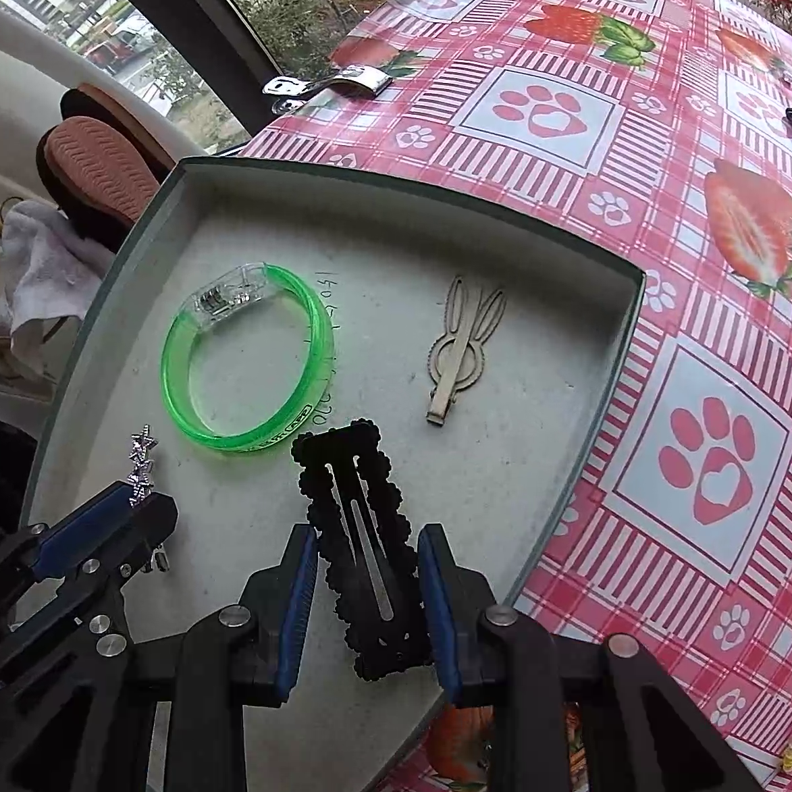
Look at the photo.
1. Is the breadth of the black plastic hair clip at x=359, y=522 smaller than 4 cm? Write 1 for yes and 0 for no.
1
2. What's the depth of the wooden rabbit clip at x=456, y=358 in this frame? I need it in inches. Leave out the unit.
5.5
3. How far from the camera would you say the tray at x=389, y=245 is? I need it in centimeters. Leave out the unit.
15.4
